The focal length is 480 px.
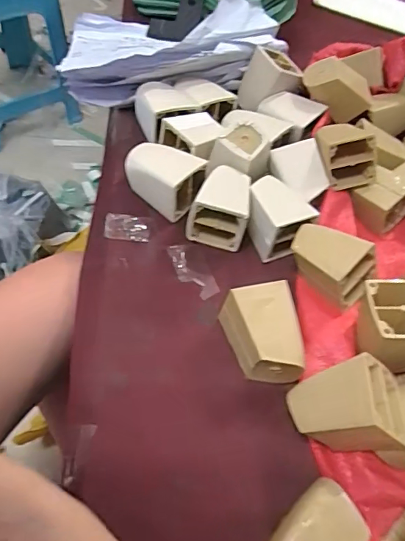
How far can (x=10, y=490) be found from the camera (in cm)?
29.5

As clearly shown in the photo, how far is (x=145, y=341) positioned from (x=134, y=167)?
0.614 ft

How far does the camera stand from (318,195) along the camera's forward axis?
509 mm

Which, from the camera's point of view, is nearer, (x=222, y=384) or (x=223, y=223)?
(x=222, y=384)

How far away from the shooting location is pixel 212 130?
54.0cm

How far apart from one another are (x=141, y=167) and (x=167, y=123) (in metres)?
0.068

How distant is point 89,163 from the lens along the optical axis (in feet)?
4.839

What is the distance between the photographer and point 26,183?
1.172 meters

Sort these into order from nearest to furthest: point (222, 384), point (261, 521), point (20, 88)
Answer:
point (261, 521) → point (222, 384) → point (20, 88)

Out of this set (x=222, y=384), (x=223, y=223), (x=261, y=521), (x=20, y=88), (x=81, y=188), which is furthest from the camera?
(x=20, y=88)

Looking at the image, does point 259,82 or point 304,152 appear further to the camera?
point 259,82

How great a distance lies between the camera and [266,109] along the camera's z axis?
602 mm

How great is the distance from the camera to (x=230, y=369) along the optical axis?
0.440 m

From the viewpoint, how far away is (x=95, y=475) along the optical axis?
379 millimetres

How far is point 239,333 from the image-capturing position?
0.421 metres

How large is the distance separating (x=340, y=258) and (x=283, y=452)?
170 mm

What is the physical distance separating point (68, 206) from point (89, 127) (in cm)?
39.4

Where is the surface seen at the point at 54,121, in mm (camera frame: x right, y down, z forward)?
(-490, -495, 1548)

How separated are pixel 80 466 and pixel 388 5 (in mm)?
1014

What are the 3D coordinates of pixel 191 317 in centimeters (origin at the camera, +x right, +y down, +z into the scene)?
(-1.0, 4.4, 46.2)

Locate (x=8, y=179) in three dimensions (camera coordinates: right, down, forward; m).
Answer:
(-0.473, -0.224, 1.166)

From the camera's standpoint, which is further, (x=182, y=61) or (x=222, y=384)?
(x=182, y=61)

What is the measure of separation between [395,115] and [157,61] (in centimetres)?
31.8
